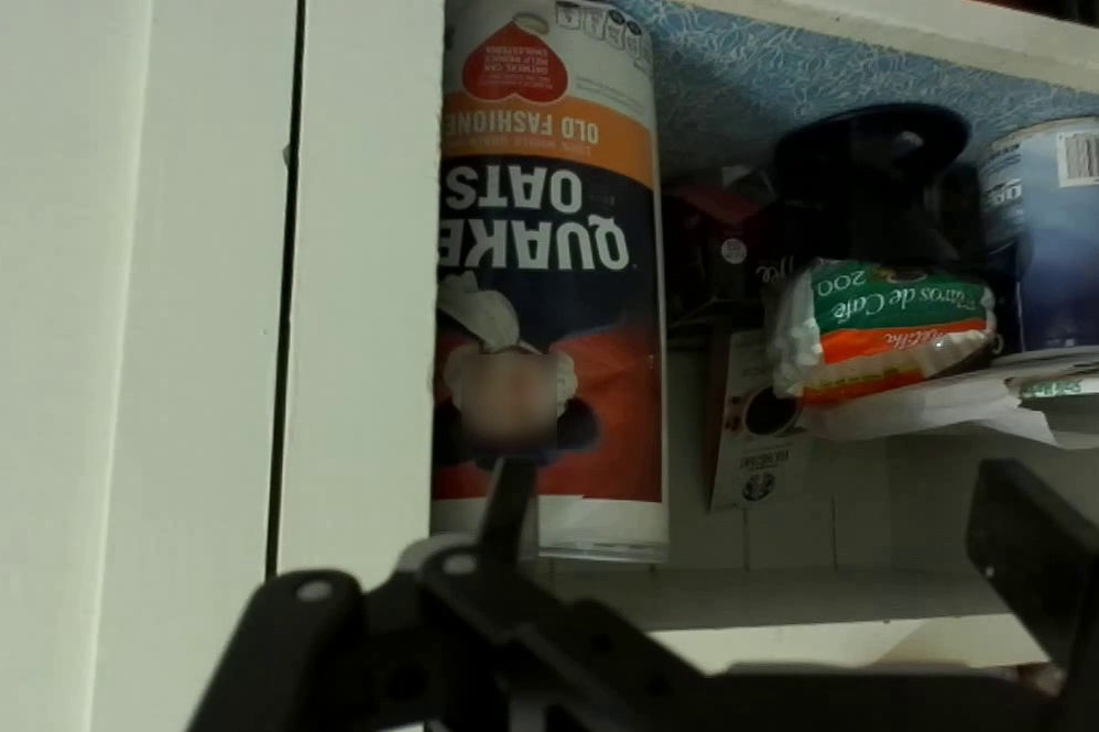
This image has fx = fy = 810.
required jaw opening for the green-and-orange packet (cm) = 11.6
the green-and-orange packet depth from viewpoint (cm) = 42.2
